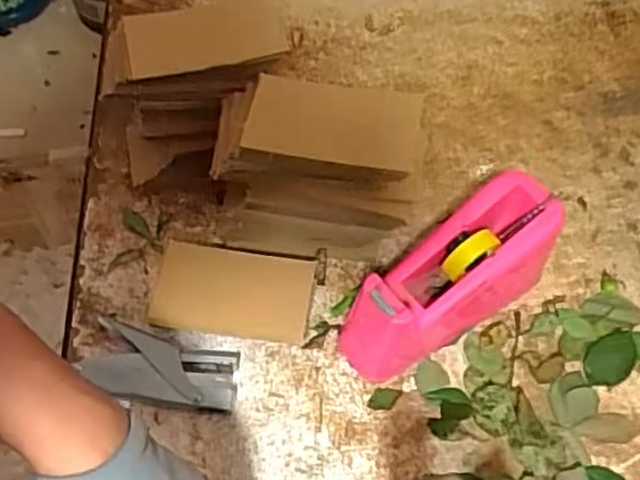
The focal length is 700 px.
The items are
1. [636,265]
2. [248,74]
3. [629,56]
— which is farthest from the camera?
[629,56]

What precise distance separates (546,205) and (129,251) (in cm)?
38.4

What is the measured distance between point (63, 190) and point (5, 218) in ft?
0.479

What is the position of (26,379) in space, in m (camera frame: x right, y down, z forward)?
(-0.152, 0.072, 0.349)

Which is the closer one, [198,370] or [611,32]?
[198,370]

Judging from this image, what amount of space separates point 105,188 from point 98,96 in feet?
0.421

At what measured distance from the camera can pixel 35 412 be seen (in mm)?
347

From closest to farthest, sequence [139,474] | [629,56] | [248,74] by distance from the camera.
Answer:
[139,474], [248,74], [629,56]

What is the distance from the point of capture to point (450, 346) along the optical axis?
64.4cm

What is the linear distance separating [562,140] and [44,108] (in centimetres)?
138.7

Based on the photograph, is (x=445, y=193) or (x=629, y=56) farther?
(x=629, y=56)

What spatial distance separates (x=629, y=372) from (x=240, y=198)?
37.1cm

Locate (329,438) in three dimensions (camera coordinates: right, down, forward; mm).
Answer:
(6, 170, 605)

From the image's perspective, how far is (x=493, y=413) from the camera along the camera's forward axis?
0.616 meters

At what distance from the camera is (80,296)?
651 millimetres

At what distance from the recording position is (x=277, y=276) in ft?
2.036

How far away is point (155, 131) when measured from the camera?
2.167ft

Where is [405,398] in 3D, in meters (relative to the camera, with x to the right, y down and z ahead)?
(0.073, 0.138, 0.622)

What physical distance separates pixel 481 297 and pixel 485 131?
22.3 cm

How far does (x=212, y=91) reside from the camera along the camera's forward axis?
0.620 m

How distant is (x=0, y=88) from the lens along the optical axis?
71.13 inches

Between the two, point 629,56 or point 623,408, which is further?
point 629,56

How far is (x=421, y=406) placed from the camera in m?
0.620
